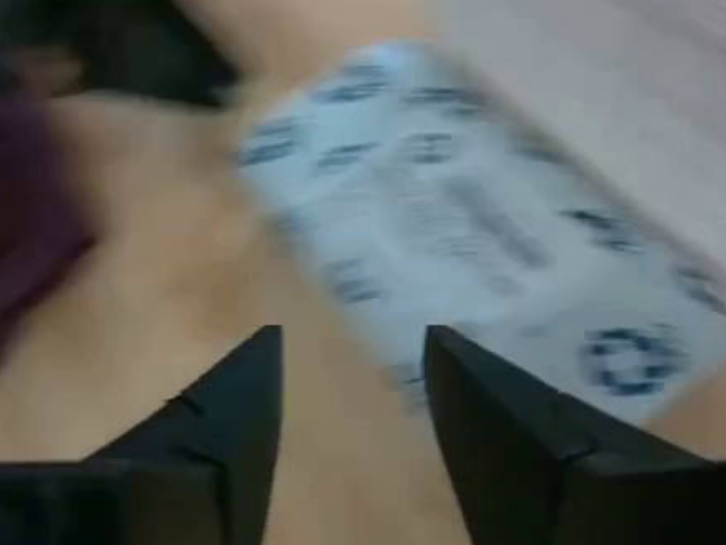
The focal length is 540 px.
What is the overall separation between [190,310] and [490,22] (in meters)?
0.215

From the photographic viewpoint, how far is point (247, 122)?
34.5cm

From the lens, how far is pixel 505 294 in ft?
0.867

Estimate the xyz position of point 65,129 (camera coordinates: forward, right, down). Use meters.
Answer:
(0.373, -0.216, -0.104)

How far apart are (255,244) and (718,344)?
227mm

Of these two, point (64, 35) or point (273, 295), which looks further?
point (273, 295)

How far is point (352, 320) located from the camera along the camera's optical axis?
278mm

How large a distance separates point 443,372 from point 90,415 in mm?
262

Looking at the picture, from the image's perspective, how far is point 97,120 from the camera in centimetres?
37.9

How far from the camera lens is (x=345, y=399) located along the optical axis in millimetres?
263

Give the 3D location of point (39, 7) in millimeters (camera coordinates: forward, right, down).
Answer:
(200, -128, -104)

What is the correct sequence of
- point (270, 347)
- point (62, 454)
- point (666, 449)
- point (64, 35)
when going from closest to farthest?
1. point (666, 449)
2. point (270, 347)
3. point (64, 35)
4. point (62, 454)

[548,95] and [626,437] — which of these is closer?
[626,437]

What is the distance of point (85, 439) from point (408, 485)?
0.596 feet

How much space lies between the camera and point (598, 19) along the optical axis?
0.584ft

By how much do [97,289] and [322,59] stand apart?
206 millimetres

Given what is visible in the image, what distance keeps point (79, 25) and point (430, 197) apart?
0.183 m

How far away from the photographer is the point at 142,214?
339 millimetres

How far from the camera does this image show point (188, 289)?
12.19 inches

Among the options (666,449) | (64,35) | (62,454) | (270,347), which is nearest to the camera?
(666,449)

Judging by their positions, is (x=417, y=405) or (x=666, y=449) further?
(x=417, y=405)

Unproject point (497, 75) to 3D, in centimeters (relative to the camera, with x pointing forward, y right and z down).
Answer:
(28.5, 6.9, -10.2)

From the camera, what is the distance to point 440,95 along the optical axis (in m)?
0.317
